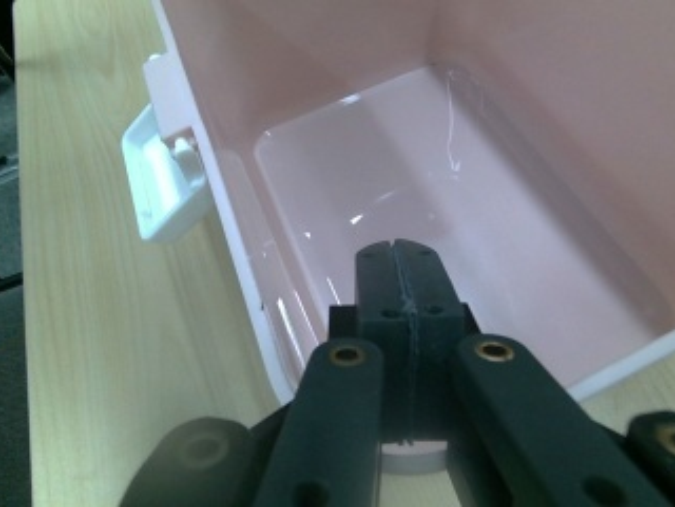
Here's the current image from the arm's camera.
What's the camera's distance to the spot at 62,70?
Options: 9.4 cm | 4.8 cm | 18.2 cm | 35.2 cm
35.2 cm

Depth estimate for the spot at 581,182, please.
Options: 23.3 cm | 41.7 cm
23.3 cm

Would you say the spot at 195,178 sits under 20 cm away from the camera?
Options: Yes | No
Yes

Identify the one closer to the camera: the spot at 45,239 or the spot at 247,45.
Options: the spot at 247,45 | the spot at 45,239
the spot at 247,45

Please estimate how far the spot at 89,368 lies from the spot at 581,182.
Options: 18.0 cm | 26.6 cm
26.6 cm

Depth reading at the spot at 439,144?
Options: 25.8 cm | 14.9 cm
25.8 cm

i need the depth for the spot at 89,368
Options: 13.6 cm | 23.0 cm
23.0 cm

